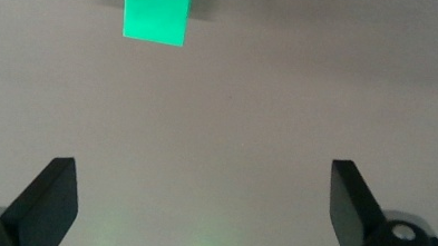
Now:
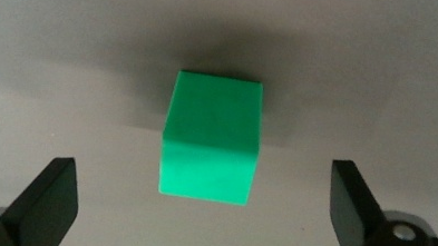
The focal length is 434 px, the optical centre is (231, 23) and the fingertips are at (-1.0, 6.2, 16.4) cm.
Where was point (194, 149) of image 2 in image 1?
out of view
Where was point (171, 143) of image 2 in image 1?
out of view
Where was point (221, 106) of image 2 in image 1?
out of view
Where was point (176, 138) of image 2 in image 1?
out of view
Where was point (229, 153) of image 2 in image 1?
out of view
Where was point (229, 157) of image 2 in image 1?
out of view
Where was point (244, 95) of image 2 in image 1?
out of view
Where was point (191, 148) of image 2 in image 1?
out of view
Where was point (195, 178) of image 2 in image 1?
[150, 24]
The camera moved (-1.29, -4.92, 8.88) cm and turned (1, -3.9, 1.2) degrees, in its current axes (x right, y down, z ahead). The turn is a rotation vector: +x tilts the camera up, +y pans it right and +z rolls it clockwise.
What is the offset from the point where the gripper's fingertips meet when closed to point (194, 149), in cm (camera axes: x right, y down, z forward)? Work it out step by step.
In image 1: out of view, so can't triangulate
Depth by eye ≈ 15.1 cm
Right of the camera = (x - centre x) * depth / focal length = (194 - 231) * 15.1 / 434 = -1.3 cm
Down from the camera = (y - centre y) * depth / focal length = (149 - 23) * 15.1 / 434 = 4.4 cm
Offset = (right, down, depth) - fingertips = (-1.3, 4.4, 15.1) - (-1.0, 6.2, 16.4) = (-0.3, -1.8, -1.3) cm
Between the fingers? no
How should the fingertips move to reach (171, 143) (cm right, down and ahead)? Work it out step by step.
In image 1: out of view, so can't triangulate
Depth by eye ≈ 15.1 cm
Right of the camera = (x - centre x) * depth / focal length = (171 - 231) * 15.1 / 434 = -2.1 cm
Down from the camera = (y - centre y) * depth / focal length = (143 - 23) * 15.1 / 434 = 4.2 cm
Offset = (right, down, depth) - fingertips = (-2.1, 4.2, 15.1) - (-1.0, 6.2, 16.4) = (-1.1, -2.0, -1.3) cm
Between the fingers? no
